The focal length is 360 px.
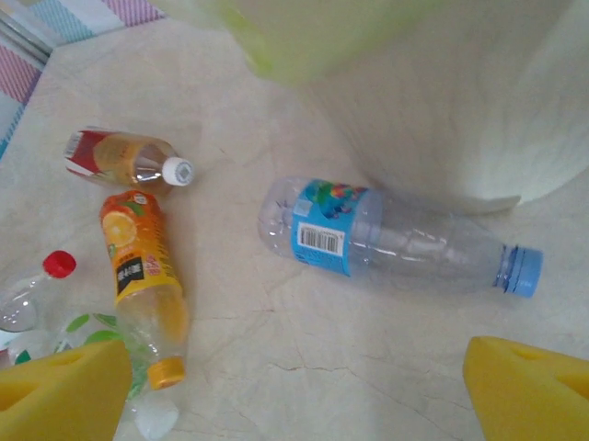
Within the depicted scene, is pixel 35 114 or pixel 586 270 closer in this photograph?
pixel 586 270

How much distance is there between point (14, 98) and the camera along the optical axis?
0.731 m

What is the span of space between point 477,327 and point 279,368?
6.31 inches

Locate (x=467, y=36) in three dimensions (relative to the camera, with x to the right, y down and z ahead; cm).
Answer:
(5.7, -6.0, 11.5)

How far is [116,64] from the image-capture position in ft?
1.972

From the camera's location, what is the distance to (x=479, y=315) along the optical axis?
0.852 ft

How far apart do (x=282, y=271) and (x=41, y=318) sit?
33.5cm

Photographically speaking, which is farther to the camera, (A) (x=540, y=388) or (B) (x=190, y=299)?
(B) (x=190, y=299)

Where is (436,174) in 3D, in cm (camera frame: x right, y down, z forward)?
(9.4, -3.1, 23.2)

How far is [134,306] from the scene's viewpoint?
12.84 inches

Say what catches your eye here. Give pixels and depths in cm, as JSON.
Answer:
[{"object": "white cap", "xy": [178, 172], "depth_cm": 38.7}, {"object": "blue label", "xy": [324, 227], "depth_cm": 25.8}, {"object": "orange-label bottle", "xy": [143, 276], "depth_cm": 33.6}]

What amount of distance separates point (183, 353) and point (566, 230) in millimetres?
331

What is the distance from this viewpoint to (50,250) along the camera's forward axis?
503 millimetres

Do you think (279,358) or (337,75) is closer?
(337,75)

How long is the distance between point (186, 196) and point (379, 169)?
9.82 inches

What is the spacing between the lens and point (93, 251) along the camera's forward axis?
0.463 meters

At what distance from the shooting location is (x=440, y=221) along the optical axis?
0.867 feet

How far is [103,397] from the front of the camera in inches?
3.20
